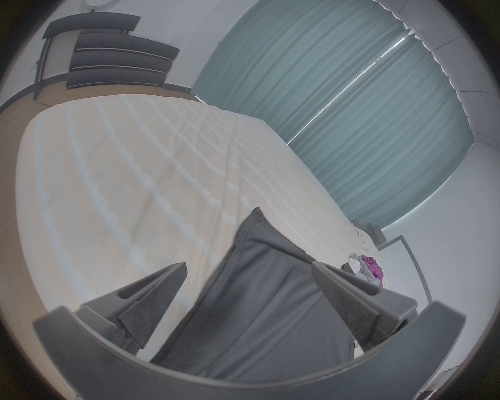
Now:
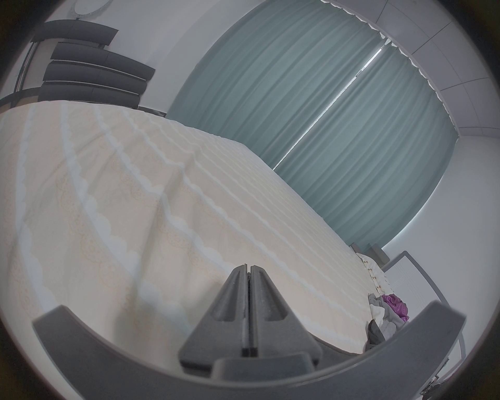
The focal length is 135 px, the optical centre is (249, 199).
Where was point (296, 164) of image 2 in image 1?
[309, 141]
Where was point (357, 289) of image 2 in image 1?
[339, 242]
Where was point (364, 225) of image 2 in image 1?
[367, 205]
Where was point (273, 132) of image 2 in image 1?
[291, 110]
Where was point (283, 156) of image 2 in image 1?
[298, 133]
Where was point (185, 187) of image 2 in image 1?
[232, 152]
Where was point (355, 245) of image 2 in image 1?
[356, 222]
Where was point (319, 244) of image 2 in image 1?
[312, 201]
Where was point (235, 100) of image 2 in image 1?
[256, 78]
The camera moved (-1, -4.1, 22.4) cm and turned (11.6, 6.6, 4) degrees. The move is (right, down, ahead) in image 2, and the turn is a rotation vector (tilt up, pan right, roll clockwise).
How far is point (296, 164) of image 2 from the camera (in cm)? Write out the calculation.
Same point in image 1: (309, 141)
Lens distortion: too large to triangulate
Depth by eye: about 127.7 cm
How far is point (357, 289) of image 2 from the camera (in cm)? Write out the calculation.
Same point in image 1: (339, 242)
Lens distortion: too large to triangulate
Depth by eye: about 38.4 cm
